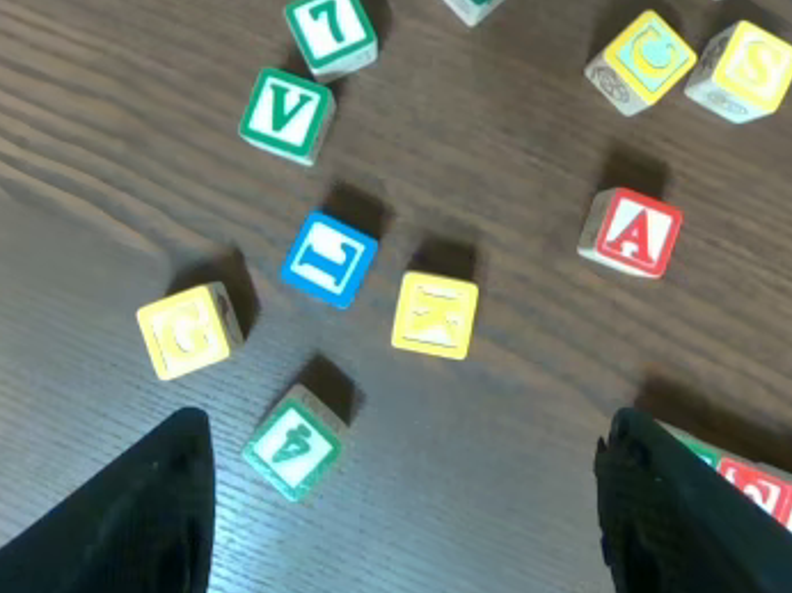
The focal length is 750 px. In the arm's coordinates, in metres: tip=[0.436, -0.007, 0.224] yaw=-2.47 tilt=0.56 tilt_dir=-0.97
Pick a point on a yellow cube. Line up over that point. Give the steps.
Yellow cube: at (438, 298)
Where the gripper would land: (375, 320)
Offset right in the picture ≈ 0.024 m
Offset up in the picture ≈ 0.010 m
Picture right, in the arm's axes = (cos(yaw), sin(yaw)) = (cos(-2.47), sin(-2.47)) = (-0.783, -0.622)
Picture up, in the arm's axes = (-sin(yaw), cos(yaw)) = (0.622, -0.783)
Move = offset right × picture right + offset up × picture up = 0.024 × (-0.783, -0.622) + 0.010 × (0.622, -0.783) = (-0.013, -0.023) m
Target = tip + move = (0.436, -0.007) + (-0.013, -0.023) = (0.423, -0.030) m
Distance to move = √((-0.013)² + (-0.023)²) = 0.026 m
Lined up before moving (within 0.02 m)? 0.026 ≥ 0.02, so no
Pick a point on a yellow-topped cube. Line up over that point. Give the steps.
Yellow-topped cube: at (648, 58)
Where the gripper would land: (375, 320)
Offset right in the picture ≈ 0.110 m
Offset up in the picture ≈ 0.108 m
Picture right, in the arm's axes = (cos(yaw), sin(yaw)) = (cos(-2.47), sin(-2.47)) = (-0.783, -0.622)
Picture up, in the arm's axes = (-sin(yaw), cos(yaw)) = (0.622, -0.783)
Move = offset right × picture right + offset up × picture up = 0.110 × (-0.783, -0.622) + 0.108 × (0.622, -0.783) = (-0.019, -0.153) m
Target = tip + move = (0.436, -0.007) + (-0.019, -0.153) = (0.417, -0.160) m
Distance to move = √((-0.019)² + (-0.153)²) = 0.154 m
Lined up before moving (within 0.02 m)? 0.154 ≥ 0.02, so no
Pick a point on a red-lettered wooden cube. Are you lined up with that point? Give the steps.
Red-lettered wooden cube: at (632, 225)
Where the gripper would land: (375, 320)
Offset right in the picture ≈ 0.102 m
Offset up in the picture ≈ 0.040 m
Picture right, in the arm's axes = (cos(yaw), sin(yaw)) = (cos(-2.47), sin(-2.47)) = (-0.783, -0.622)
Picture up, in the arm's axes = (-sin(yaw), cos(yaw)) = (0.622, -0.783)
Move = offset right × picture right + offset up × picture up = 0.102 × (-0.783, -0.622) + 0.040 × (0.622, -0.783) = (-0.055, -0.095) m
Target = tip + move = (0.436, -0.007) + (-0.055, -0.095) = (0.381, -0.102) m
Distance to move = √((-0.055)² + (-0.095)²) = 0.110 m
Lined up (within 0.02 m)? 0.110 ≥ 0.02, so no
